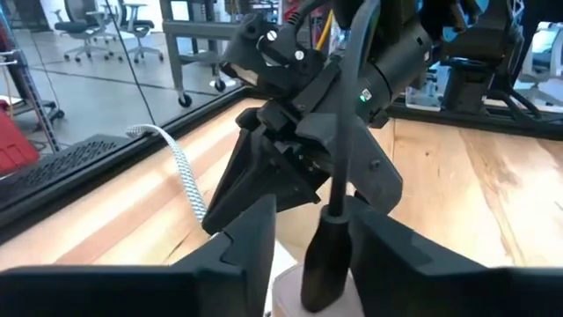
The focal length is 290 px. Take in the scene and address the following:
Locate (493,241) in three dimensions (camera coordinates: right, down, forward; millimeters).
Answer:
(126, 48, 171)

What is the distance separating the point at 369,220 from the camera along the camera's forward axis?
0.083 m

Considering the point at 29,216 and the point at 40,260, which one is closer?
the point at 40,260

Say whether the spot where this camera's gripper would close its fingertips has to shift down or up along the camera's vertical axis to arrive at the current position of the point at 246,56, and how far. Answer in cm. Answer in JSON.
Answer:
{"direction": "up", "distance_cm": 7.4}

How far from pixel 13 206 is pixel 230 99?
0.744 feet

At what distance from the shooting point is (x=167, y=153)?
25.5 cm

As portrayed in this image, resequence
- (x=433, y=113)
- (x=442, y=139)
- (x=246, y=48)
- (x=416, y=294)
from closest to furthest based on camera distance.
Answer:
(x=416, y=294) < (x=246, y=48) < (x=442, y=139) < (x=433, y=113)

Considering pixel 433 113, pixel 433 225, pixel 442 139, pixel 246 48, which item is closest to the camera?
pixel 246 48

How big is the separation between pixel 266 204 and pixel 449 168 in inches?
7.73

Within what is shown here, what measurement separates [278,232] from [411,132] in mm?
183

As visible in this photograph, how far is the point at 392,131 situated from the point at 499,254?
5.91 inches

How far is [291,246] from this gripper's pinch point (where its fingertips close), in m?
0.068

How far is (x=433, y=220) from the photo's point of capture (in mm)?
185

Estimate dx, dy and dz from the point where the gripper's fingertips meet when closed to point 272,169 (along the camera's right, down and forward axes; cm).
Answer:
(-1.7, -1.4, 5.8)

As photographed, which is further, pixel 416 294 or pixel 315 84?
pixel 315 84

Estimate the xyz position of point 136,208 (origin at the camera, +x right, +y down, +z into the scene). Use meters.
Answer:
(-0.102, 0.032, 0.198)

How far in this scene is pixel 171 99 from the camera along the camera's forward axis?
2.056 meters

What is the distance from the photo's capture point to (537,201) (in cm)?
19.9

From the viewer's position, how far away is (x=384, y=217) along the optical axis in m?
0.085

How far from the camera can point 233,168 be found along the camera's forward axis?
7.06 inches

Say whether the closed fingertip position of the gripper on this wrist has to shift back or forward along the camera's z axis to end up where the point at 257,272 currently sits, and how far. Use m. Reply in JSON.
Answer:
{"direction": "back", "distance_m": 0.037}

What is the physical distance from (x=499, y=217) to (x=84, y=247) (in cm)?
26.3

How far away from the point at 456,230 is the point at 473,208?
29 mm

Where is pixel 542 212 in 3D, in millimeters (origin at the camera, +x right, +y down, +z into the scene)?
(174, 34, 190)

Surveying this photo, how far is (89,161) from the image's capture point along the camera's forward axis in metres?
0.240

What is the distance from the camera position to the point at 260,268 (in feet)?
0.251

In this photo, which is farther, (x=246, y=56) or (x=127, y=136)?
(x=127, y=136)
